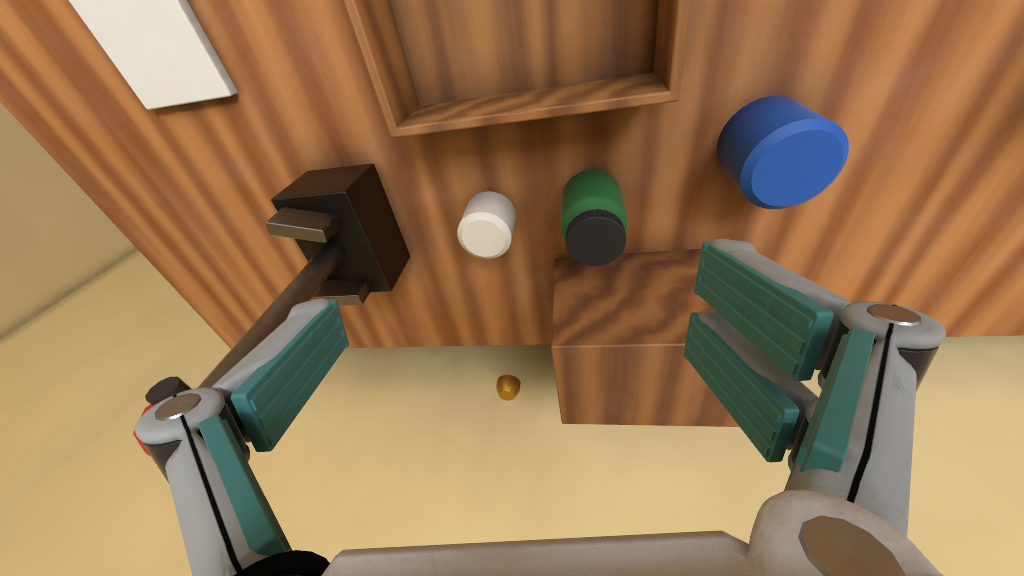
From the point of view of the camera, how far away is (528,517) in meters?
0.495

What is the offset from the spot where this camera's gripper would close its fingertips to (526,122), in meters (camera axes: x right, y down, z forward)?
(0.012, -0.163, 0.222)

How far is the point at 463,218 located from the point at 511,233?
50mm

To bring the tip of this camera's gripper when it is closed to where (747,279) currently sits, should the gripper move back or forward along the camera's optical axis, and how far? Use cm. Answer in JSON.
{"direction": "back", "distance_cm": 3.2}

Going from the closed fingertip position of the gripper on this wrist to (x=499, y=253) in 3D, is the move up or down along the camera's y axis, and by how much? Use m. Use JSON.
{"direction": "up", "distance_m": 0.044}

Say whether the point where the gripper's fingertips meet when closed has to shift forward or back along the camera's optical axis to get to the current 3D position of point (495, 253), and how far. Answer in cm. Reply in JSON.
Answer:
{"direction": "forward", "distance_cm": 26.1}

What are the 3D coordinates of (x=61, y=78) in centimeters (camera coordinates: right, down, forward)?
(-44.8, -20.8, 37.4)

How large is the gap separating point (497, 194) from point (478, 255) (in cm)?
6.8

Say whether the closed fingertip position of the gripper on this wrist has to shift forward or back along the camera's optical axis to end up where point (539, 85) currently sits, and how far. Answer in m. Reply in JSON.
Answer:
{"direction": "forward", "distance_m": 0.195}

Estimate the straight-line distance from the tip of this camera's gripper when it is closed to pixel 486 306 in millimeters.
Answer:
383

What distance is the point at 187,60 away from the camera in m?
0.339

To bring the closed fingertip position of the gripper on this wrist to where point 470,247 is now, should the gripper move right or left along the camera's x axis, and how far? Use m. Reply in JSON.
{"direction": "left", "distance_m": 0.045}

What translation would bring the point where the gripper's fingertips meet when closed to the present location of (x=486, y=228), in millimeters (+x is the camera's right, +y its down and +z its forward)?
(-27, -67, 243)

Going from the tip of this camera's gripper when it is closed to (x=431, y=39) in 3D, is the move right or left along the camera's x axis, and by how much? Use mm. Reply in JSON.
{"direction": "left", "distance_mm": 69}

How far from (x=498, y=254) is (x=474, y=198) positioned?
0.065m

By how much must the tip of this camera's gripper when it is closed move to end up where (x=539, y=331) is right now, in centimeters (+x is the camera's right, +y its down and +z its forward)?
(3.7, 5.3, 40.1)

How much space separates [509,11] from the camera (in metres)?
0.294

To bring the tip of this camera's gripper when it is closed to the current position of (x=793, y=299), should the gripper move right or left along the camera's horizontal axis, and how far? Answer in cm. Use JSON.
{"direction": "right", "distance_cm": 6.1}

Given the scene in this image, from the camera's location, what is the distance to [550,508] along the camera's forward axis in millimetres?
499

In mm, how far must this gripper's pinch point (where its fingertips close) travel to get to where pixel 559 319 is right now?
241
